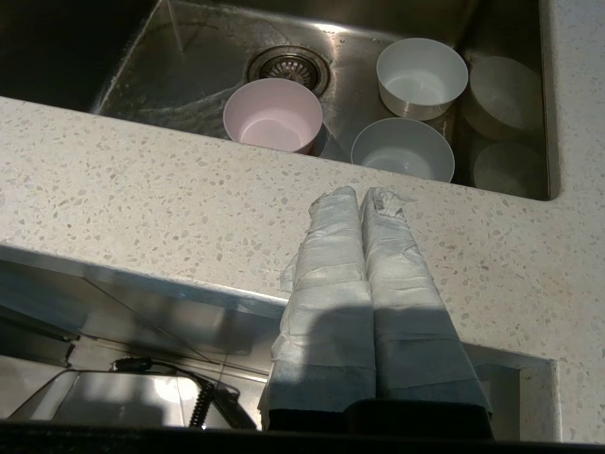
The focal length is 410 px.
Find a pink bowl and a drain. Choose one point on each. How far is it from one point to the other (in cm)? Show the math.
Pink bowl: pixel (273, 109), depth: about 58.6 cm
Drain: pixel (295, 64), depth: about 62.3 cm
Gap in the image plane: about 8.6 cm
Depth gap = 62.3 - 58.6 = 3.7 cm
Straight-line distance = sqrt(gap in the image plane^2 + depth gap^2) = sqrt(8.6^2 + 3.7^2) = 9.4 cm
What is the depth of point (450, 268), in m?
0.218
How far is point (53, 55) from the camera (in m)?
0.502
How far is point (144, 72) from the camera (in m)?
0.612
